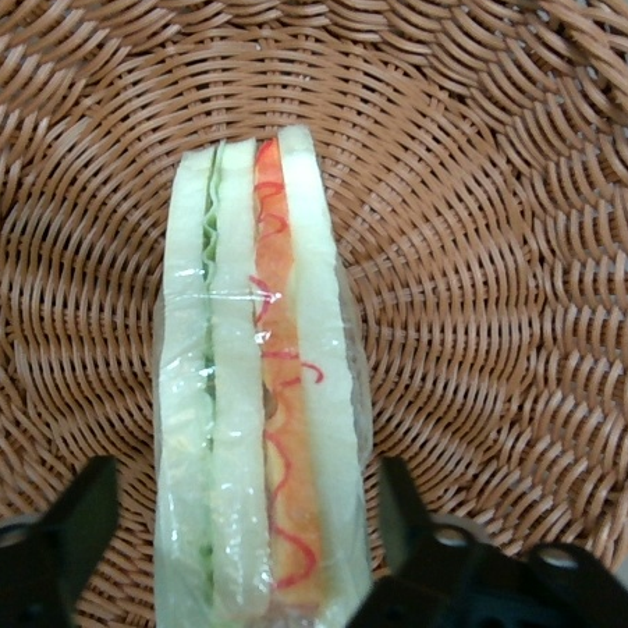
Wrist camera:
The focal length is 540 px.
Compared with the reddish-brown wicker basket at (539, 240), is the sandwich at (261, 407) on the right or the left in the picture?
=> left
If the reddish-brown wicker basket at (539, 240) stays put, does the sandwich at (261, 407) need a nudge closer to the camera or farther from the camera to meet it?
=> farther
